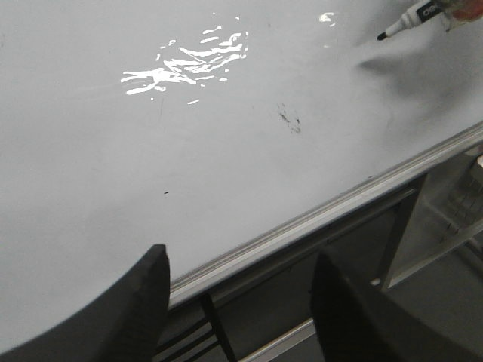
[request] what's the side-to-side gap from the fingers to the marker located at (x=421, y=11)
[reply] Right by 0.126m
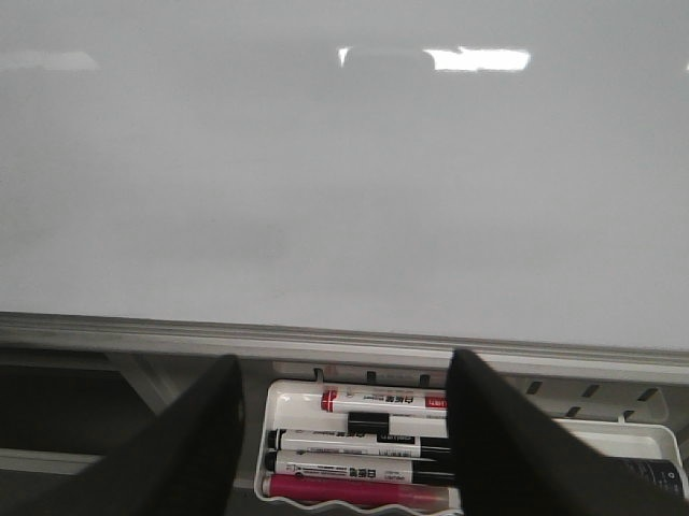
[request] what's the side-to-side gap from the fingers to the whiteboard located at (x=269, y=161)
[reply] Left by 0.036m
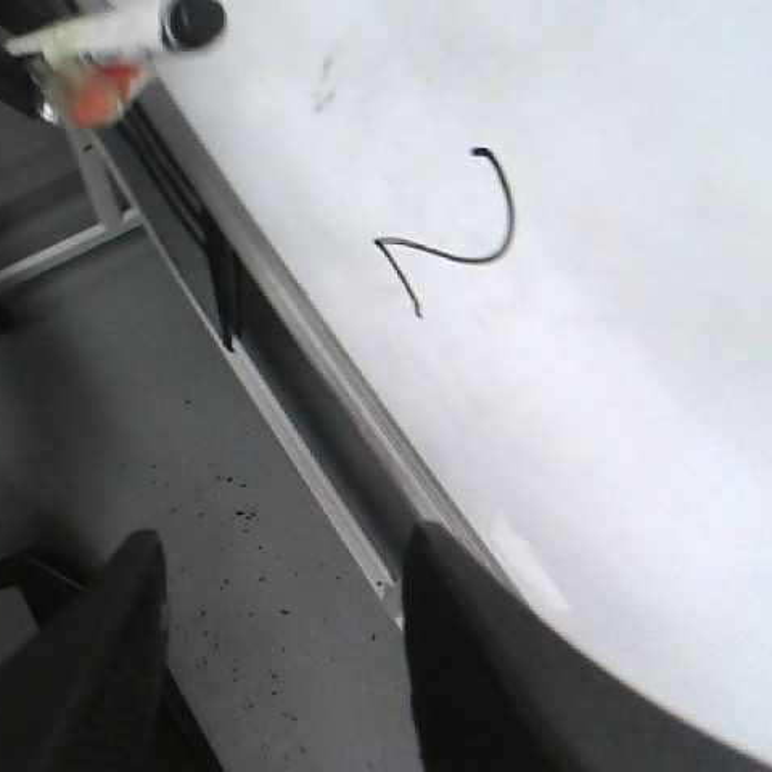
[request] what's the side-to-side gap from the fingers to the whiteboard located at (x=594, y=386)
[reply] Right by 0.110m
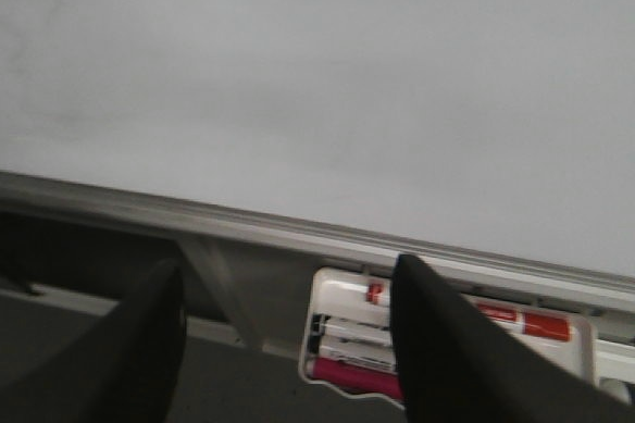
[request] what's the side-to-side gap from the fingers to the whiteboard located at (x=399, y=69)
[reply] Right by 0.051m
